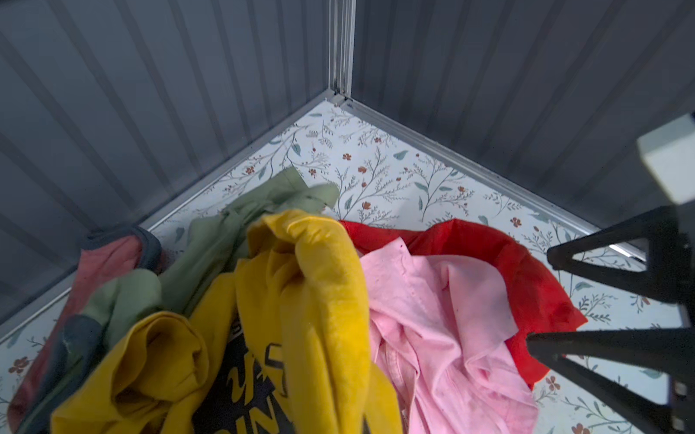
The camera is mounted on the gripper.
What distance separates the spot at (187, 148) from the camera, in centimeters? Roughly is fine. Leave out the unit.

46

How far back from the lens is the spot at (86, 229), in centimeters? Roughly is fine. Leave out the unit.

39

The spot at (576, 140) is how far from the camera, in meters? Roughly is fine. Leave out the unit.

0.47

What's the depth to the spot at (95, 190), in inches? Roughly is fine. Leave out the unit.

15

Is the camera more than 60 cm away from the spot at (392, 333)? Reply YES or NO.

NO

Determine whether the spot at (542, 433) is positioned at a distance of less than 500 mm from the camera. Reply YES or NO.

YES

